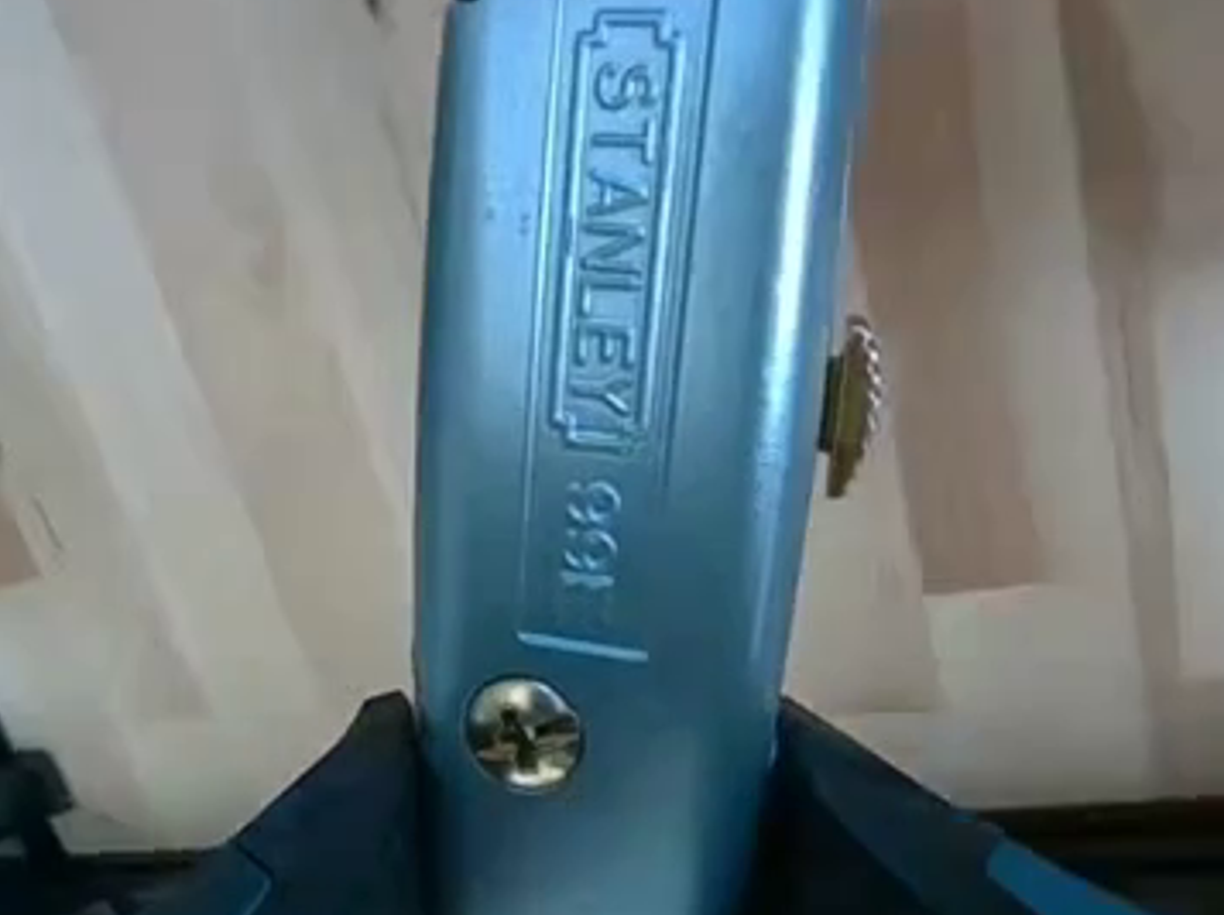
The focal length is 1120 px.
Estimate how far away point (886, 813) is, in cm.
7.9
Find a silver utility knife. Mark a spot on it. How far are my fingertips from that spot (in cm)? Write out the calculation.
Where the fingertips would meet: pixel (594, 755), depth ≈ 10.9 cm
Silver utility knife: pixel (656, 63), depth ≈ 7.5 cm
Ahead = object depth − fingertip depth = 7.5 − 10.9 = -3.4 cm
Right of the fingertips ≈ 0.1 cm
Down from the fingertips ≈ -5.2 cm
Distance = √(ahead² + right² + down²) = √((-3.4)² + 0.1² + (-5.2)²) = 6.2 cm
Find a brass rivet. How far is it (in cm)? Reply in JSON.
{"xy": [526, 728], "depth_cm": 8.7}
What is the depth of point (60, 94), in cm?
28.8
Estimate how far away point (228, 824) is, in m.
0.39
